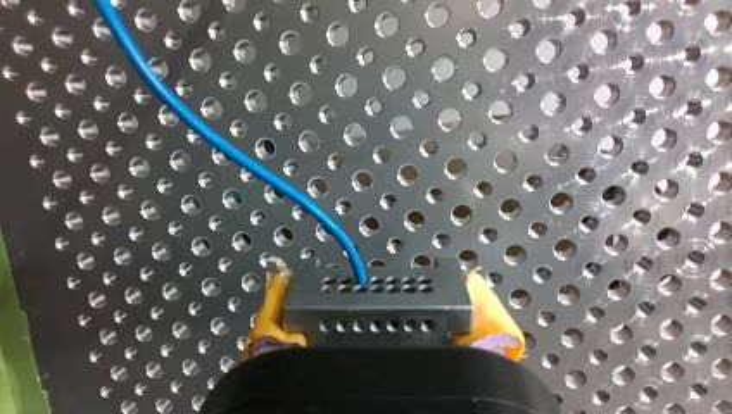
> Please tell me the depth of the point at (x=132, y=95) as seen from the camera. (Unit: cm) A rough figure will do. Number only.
23
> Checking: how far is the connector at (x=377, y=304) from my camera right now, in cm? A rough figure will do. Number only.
12
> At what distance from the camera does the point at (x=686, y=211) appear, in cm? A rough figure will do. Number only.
21
